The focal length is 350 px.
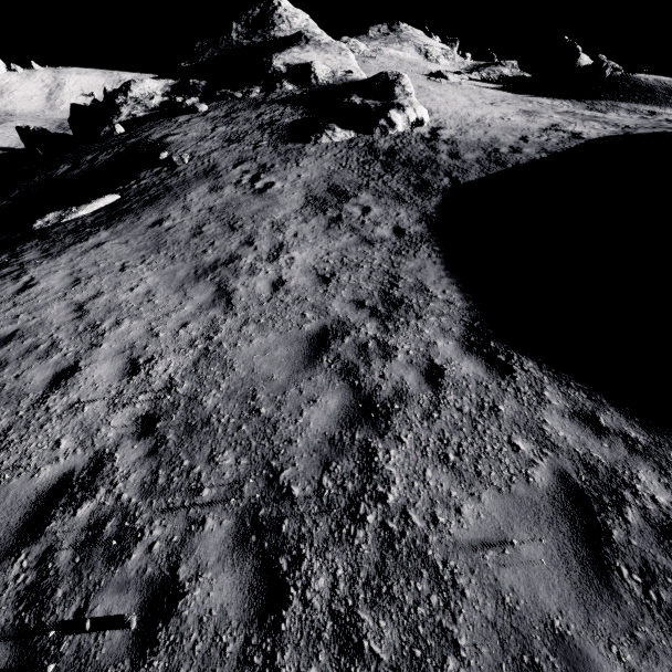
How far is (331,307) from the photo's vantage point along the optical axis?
6.93 meters

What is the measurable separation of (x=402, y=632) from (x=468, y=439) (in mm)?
2117

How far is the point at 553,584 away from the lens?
122 inches

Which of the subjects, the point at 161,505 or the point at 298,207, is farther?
the point at 298,207

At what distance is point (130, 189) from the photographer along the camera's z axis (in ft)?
46.7

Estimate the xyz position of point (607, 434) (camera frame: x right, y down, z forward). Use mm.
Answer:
(3286, 1201, 4278)

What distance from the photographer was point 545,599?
9.85 ft

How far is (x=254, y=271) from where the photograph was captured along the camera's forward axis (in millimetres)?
8268

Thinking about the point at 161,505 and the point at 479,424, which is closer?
the point at 161,505

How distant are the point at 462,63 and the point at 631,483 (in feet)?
193

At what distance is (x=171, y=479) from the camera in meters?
4.25

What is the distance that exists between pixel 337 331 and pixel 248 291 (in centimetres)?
248

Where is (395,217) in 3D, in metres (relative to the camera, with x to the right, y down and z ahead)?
(1.78, -3.58, 10.71)

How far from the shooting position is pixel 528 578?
313 cm

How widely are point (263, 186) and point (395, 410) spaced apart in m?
11.5

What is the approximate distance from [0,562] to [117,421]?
5.87 feet

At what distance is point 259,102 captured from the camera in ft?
82.1

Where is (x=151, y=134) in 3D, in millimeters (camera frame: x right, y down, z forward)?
(-10990, -12026, 21189)

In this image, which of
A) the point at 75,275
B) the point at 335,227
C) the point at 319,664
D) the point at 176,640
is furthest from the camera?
the point at 335,227

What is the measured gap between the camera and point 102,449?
4618 millimetres

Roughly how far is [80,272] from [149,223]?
3164mm

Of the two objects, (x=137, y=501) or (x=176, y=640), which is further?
(x=137, y=501)

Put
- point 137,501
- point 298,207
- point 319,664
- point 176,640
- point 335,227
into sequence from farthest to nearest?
point 298,207 → point 335,227 → point 137,501 → point 176,640 → point 319,664
